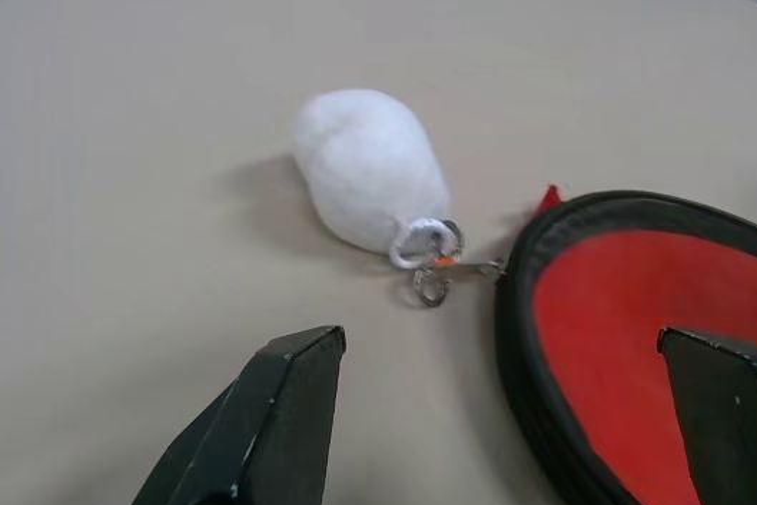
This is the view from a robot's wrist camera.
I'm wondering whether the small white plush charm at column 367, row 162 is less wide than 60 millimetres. Yes
